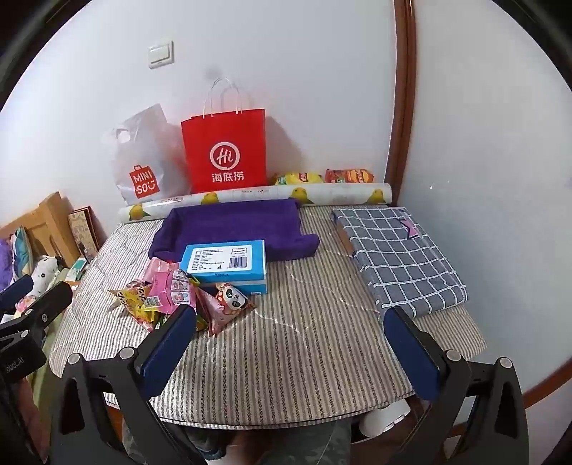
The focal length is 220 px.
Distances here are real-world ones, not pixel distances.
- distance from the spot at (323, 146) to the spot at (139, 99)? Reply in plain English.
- 65.6 centimetres or so.
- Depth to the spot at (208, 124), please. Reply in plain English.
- It's 48.9 centimetres away.
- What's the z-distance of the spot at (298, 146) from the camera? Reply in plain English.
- Around 68.1 centimetres.
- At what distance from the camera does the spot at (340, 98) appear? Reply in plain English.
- It's roughly 59.1 centimetres from the lens.
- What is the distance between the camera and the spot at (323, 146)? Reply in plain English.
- 68.9 centimetres.
